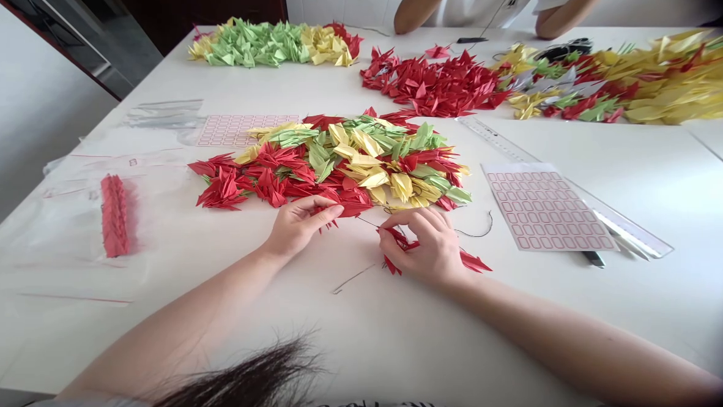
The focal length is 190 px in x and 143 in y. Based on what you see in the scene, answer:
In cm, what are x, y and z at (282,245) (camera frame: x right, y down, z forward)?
(-9.0, 6.5, 20.9)

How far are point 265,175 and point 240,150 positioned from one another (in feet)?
0.435

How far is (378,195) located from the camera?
31.9 cm

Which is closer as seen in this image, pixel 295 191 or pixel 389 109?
pixel 295 191

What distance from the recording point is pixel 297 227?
208mm

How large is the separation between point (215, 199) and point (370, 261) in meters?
0.261

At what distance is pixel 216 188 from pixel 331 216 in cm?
18.6

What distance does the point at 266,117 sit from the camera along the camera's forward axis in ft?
1.271

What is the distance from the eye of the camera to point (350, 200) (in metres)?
0.307

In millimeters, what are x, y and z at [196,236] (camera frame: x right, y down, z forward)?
(-253, 68, 253)

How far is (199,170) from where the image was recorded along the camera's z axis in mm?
282

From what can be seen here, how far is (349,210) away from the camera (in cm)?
23.0

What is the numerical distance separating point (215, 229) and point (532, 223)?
1.613ft

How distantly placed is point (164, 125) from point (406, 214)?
0.528 meters

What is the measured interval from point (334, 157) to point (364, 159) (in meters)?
0.070

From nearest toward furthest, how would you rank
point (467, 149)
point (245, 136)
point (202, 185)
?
point (202, 185) < point (245, 136) < point (467, 149)

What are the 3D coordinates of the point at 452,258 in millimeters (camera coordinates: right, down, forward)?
(92, 76, 226)

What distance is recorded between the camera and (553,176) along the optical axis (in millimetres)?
406

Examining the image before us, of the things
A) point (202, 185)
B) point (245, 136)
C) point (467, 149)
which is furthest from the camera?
point (467, 149)

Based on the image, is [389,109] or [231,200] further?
[389,109]

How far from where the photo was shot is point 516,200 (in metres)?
0.372

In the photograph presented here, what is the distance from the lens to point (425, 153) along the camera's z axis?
32.2 centimetres

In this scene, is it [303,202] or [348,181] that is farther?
[348,181]
